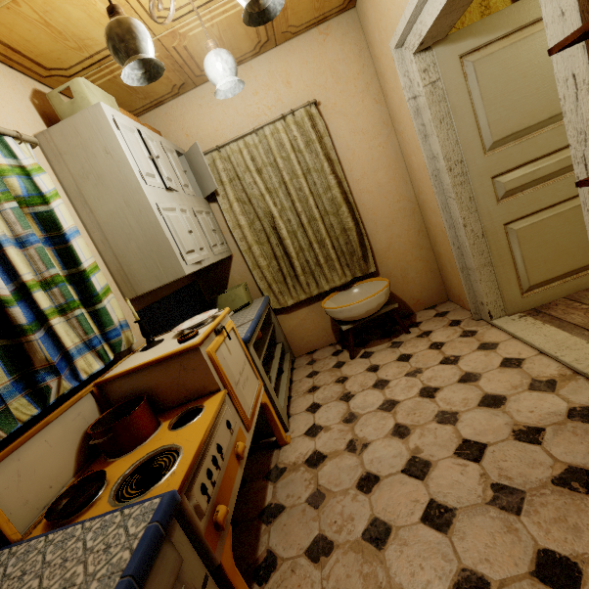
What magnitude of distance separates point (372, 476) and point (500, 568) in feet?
2.14

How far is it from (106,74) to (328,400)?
301cm

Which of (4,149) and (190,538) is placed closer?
(190,538)

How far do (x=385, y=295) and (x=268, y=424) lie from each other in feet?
4.87

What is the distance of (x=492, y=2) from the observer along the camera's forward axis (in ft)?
9.12

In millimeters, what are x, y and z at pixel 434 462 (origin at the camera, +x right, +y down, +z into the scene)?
(722, 864, 1596)

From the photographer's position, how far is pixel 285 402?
2535 millimetres

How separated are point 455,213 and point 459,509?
2.00m

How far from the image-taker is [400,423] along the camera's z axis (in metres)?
1.95

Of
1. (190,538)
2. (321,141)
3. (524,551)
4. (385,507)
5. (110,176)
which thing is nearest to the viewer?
(190,538)

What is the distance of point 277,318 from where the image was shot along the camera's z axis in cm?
352

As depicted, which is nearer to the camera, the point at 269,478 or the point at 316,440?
the point at 269,478

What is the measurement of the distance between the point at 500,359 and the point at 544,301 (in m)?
0.80

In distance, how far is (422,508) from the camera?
55.2 inches

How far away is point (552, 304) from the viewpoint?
8.21 feet

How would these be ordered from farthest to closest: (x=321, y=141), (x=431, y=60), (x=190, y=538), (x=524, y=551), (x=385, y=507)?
(x=321, y=141)
(x=431, y=60)
(x=385, y=507)
(x=524, y=551)
(x=190, y=538)

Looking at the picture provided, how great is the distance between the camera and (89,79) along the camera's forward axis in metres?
2.34

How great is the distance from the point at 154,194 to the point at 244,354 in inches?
47.5

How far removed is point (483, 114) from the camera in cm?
222

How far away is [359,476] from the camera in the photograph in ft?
5.57

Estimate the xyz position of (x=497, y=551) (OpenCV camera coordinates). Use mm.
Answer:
(750, 949, 1142)

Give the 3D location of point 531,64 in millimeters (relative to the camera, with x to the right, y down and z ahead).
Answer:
(1614, -1565, 2134)

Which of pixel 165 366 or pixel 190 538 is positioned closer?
pixel 190 538
